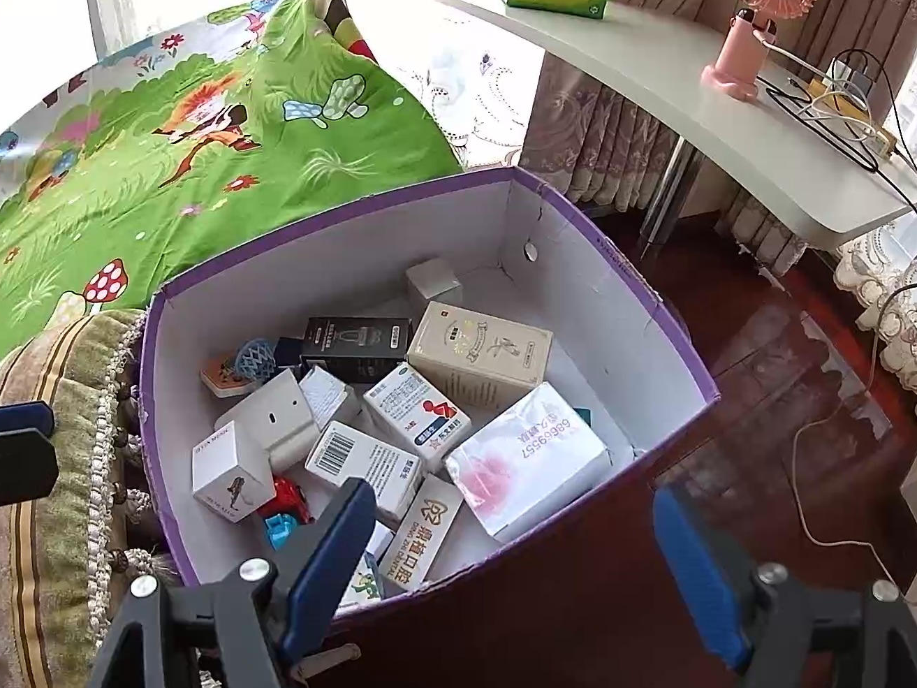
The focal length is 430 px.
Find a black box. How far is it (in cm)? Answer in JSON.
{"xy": [360, 350], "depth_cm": 29.9}
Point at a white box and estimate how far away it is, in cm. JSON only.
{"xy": [232, 479], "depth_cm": 20.6}
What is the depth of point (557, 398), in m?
0.273
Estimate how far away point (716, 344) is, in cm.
113.2
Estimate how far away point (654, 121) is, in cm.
93.4
